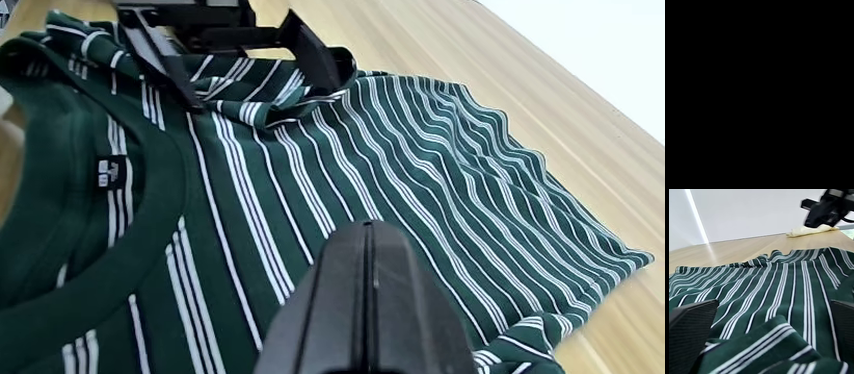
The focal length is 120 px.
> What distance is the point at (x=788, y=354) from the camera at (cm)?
About 7.9 centimetres.
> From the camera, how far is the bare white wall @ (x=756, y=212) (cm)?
About 78.6 centimetres.
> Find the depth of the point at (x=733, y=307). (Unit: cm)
About 14.4 centimetres.
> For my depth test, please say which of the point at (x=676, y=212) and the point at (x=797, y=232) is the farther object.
The point at (x=676, y=212).
